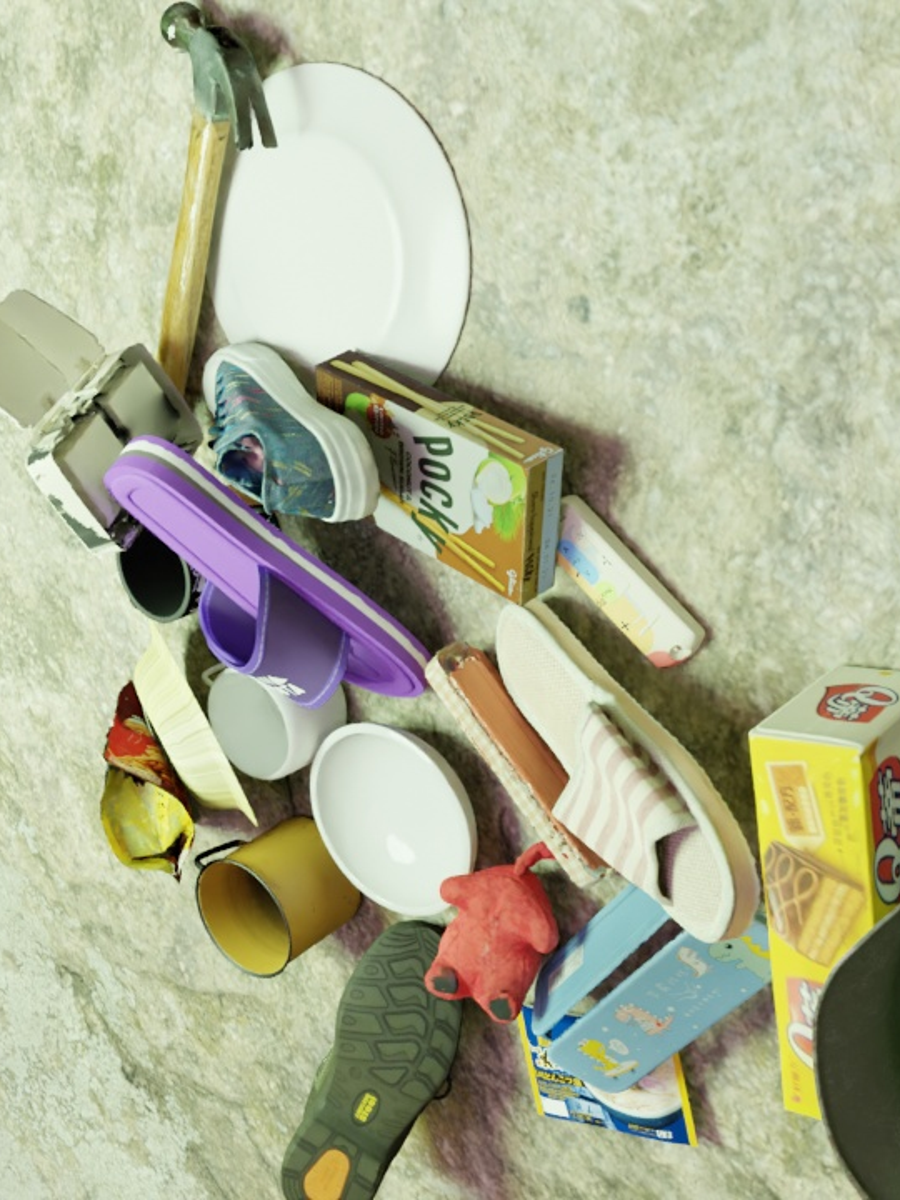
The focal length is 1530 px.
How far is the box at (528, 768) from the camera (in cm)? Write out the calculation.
Edge pixels: (442, 648), (603, 883)
True size across the view ≈ 18.9 cm
Apparent size = √((603 − 442)² + (883 − 648)²) = 285 px
Depth = focal length × true size / apparent size = 1530 × 18.9 / 285 = 101.5 cm
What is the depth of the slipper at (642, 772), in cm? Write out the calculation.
Edge pixels: (494, 641), (755, 914)
True size across the view ≈ 22.5 cm
Apparent size = √((755 − 494)² + (914 − 641)²) = 378 px
Depth = focal length × true size / apparent size = 1530 × 22.5 / 378 = 91.1 cm
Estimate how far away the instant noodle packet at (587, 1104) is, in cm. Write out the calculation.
Edge pixels: (526, 1002), (695, 1143)
True size across the view ≈ 15.4 cm
Apparent size = √((695 − 526)² + (1143 − 1002)²) = 220 px
Depth = focal length × true size / apparent size = 1530 × 15.4 / 220 = 107.1 cm
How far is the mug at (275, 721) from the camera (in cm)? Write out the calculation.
Edge pixels: (207, 719), (347, 719)
True size across the view ≈ 10.7 cm
Apparent size = 347 − 207 = 140 px
Depth = focal length × true size / apparent size = 1530 × 10.7 / 140 = 116.9 cm
